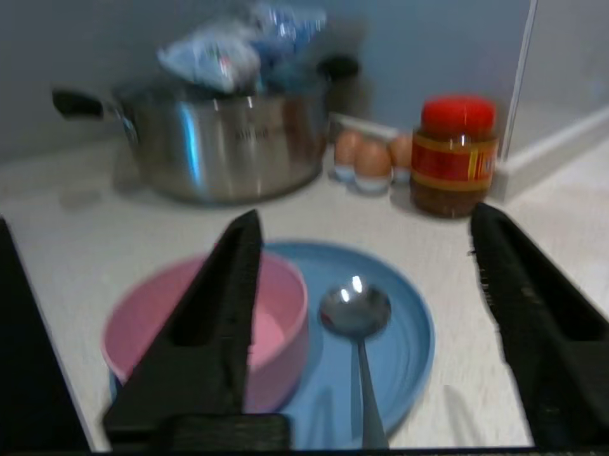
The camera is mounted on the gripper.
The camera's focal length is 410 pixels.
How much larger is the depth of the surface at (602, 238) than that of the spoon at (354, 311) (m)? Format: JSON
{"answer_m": 0.083}

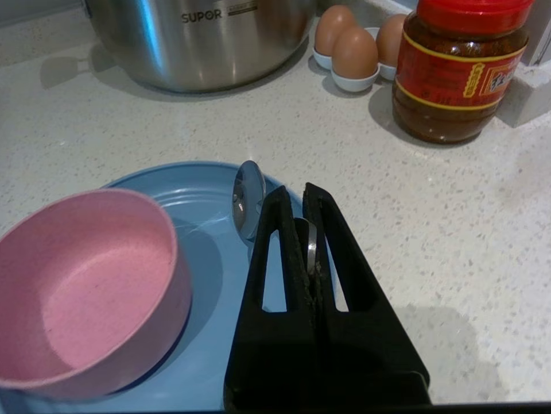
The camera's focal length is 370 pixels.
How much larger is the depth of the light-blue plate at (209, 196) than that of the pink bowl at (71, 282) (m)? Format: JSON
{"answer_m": 0.045}

